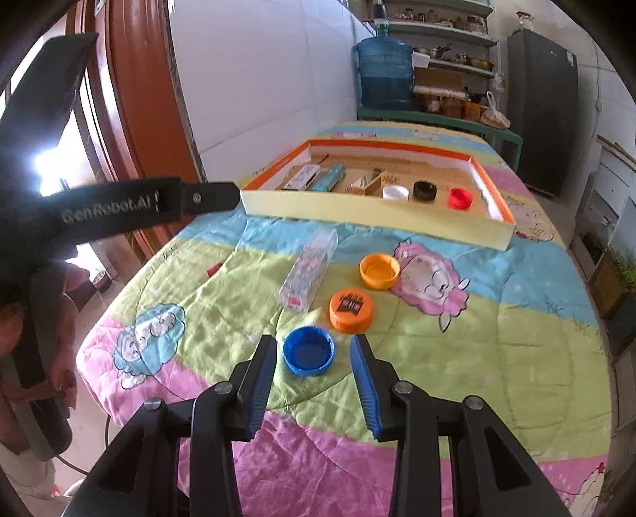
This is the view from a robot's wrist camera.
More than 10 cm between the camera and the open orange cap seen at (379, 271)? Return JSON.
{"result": true}
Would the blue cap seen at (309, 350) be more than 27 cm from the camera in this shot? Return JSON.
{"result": false}
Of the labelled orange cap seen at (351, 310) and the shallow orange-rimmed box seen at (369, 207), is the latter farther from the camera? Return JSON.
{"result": true}
